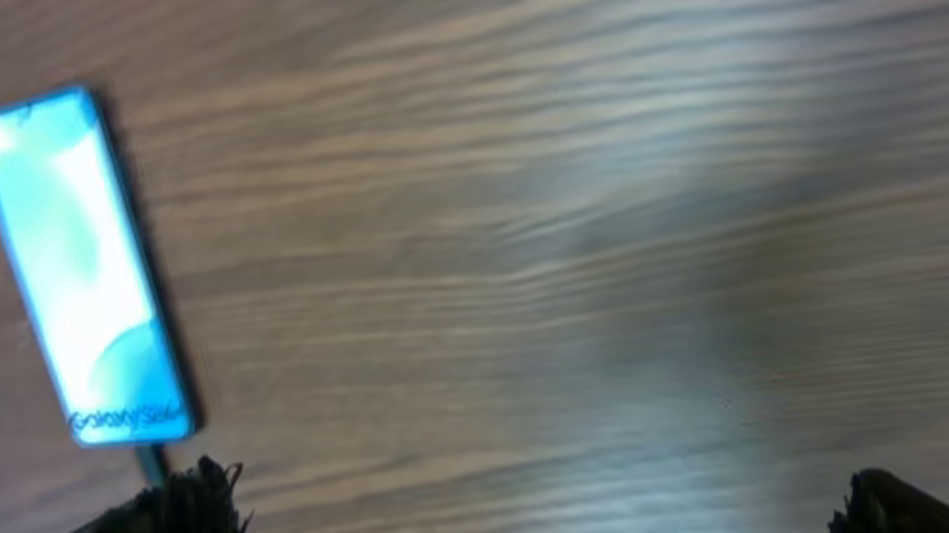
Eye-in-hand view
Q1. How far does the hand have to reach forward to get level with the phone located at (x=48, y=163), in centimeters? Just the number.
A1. 18.4

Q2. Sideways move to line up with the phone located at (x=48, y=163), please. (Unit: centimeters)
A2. left by 21.8

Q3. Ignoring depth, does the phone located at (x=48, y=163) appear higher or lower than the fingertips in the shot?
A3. higher

